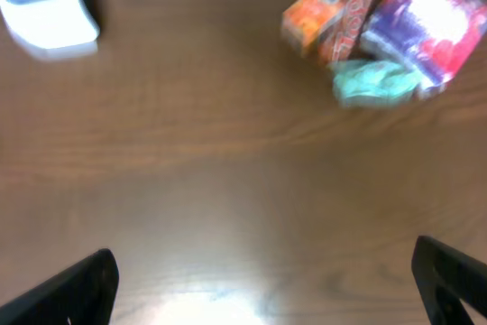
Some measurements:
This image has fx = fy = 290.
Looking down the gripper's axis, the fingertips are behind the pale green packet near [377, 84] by 33 centimetres.
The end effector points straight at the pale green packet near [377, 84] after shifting 16 centimetres right and 0 centimetres up.
